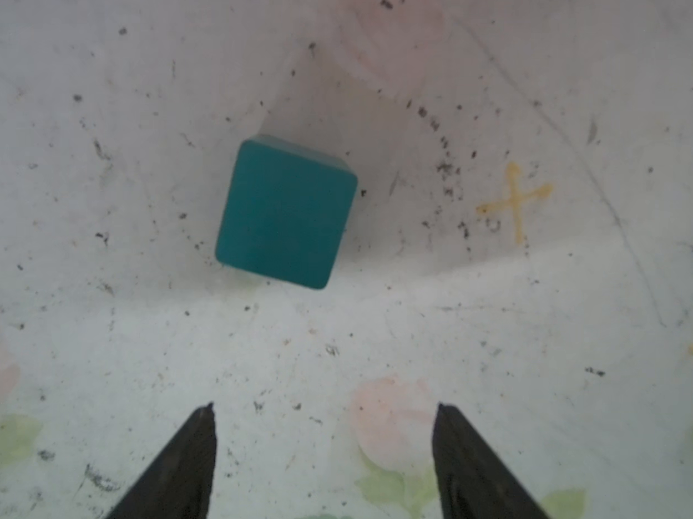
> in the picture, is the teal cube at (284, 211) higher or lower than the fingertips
higher
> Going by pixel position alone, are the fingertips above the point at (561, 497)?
yes
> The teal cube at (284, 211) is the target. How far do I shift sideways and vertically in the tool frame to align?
0.9 centimeters to the left and 4.6 centimeters up
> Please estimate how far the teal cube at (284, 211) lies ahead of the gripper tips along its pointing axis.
2.3 centimeters
